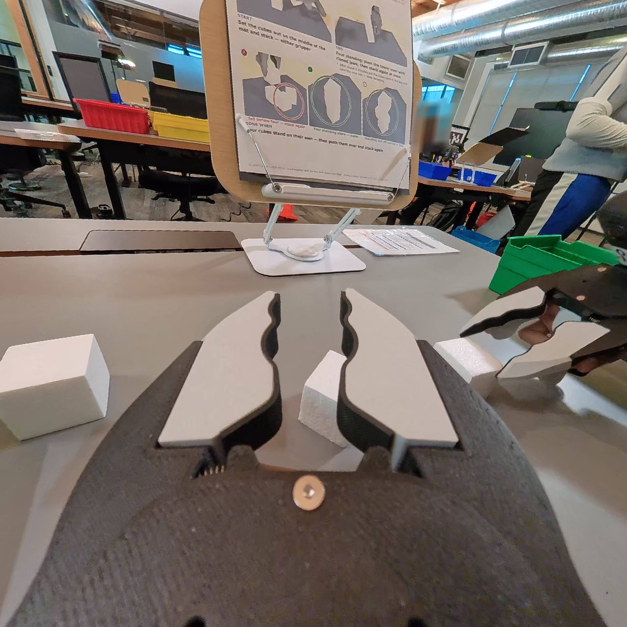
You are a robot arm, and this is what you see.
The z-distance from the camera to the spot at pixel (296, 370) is 28.0 centimetres.
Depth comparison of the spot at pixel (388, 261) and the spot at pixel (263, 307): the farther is the spot at pixel (388, 261).
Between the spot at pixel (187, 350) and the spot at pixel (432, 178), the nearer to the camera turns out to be the spot at pixel (187, 350).
